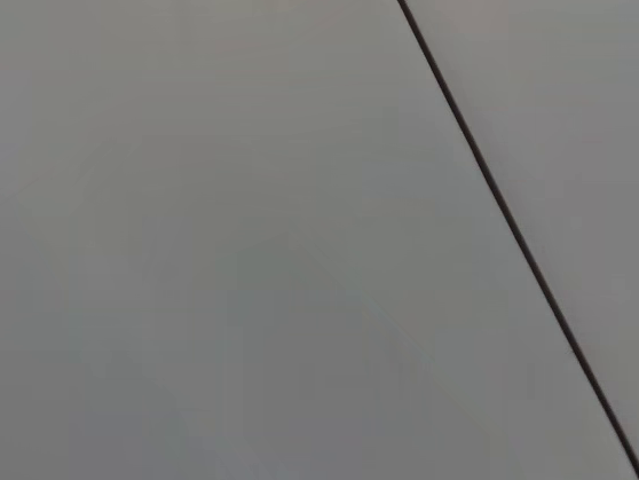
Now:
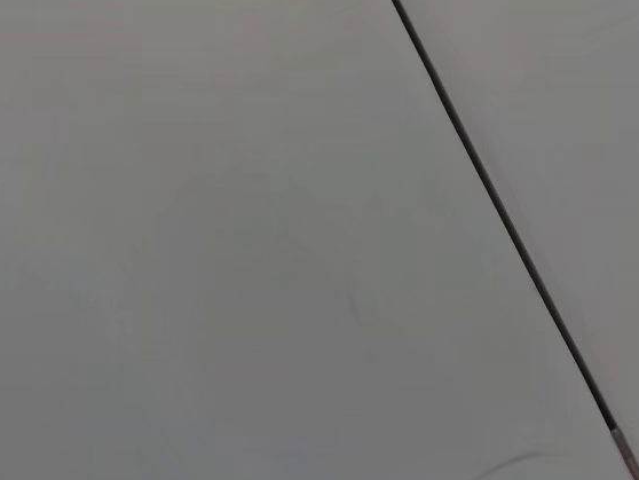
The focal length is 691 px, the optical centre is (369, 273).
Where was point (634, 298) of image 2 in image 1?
out of view
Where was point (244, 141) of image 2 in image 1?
[298, 208]
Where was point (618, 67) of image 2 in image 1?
out of view
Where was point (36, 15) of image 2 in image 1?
[111, 90]
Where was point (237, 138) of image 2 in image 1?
[291, 204]
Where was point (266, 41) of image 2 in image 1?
[320, 117]
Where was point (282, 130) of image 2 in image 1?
[333, 198]
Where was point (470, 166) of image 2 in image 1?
[509, 234]
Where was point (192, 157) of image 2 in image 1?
[250, 222]
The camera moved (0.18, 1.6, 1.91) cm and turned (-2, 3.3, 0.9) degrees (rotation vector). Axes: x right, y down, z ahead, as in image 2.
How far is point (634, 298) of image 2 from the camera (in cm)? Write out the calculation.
Match in image 1: out of view, so can't triangulate
Estimated depth ≈ 28.4 cm
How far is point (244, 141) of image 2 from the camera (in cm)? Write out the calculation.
Match in image 1: (298, 208)
Lens distortion: small
Corrected for the turn = (298, 208) rotated by (2, -3.3, -0.9) degrees = (256, 184)
Disparity in y = 184 - 141 = 43 px
Pixels from centre = 184 - 273 = -89 px
Depth = (focal length · move down - pixels from centre · move ahead) / disparity = (691 · 1.6 - (-89) · 1.91) / 43 = (1105.6 - (-169.99)) / 43 = 1275.59 / 43 = 29.7 cm
